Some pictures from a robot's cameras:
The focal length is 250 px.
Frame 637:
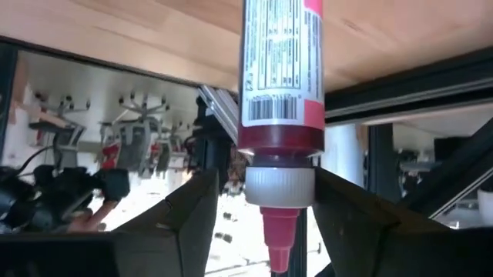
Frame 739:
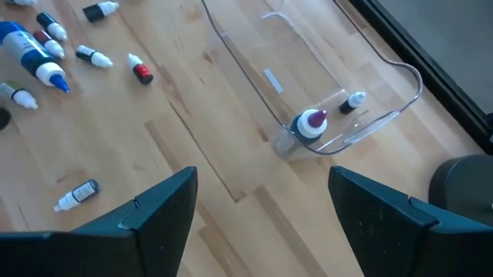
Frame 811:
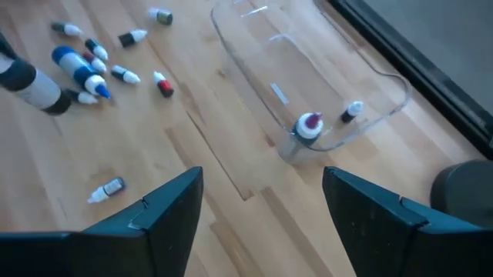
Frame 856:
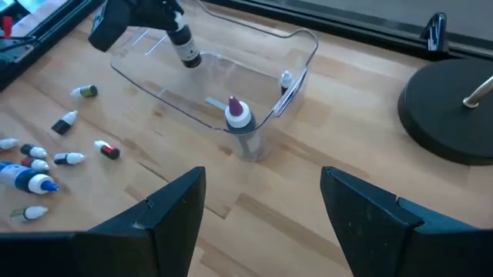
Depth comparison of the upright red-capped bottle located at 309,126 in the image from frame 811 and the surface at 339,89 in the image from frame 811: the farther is the surface at 339,89 in the image from frame 811.
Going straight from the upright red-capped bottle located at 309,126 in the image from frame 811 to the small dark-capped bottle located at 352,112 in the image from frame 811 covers 5 inches.
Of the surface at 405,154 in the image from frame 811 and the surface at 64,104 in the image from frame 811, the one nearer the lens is the surface at 64,104 in the image from frame 811.
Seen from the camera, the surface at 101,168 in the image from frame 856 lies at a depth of 16 inches.
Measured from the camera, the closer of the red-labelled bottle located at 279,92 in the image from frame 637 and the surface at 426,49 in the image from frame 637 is the red-labelled bottle located at 279,92 in the image from frame 637.
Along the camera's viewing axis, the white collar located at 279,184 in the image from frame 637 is 3 inches out.
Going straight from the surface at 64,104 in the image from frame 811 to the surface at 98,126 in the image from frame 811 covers 3 inches.
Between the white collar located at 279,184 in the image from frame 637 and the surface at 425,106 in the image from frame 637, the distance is 8 inches.
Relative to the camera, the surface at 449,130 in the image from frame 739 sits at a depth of 15 inches.
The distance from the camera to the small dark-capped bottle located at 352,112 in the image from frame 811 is 15 inches.
